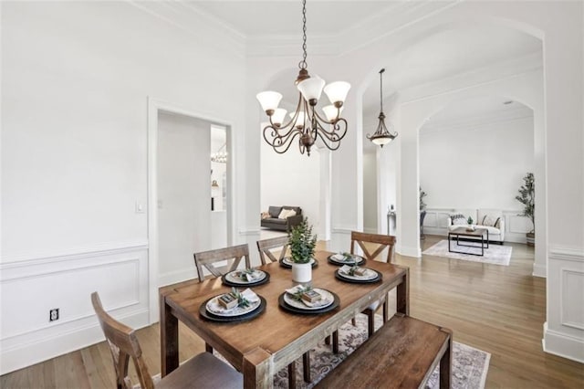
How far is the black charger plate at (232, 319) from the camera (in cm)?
123.1
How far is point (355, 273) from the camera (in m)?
1.783
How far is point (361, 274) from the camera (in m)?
1.724
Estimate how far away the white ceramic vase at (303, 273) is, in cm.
169.7
